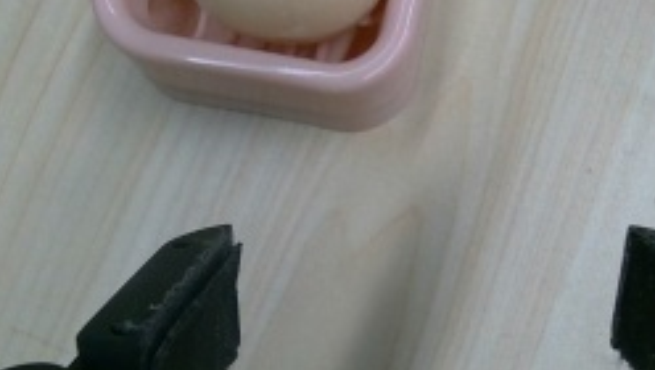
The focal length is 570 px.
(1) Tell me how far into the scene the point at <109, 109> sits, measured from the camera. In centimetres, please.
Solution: 18.4 cm
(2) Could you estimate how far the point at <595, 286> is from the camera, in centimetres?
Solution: 15.8 cm
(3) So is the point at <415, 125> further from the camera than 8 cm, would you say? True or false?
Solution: true
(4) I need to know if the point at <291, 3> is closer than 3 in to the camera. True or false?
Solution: false
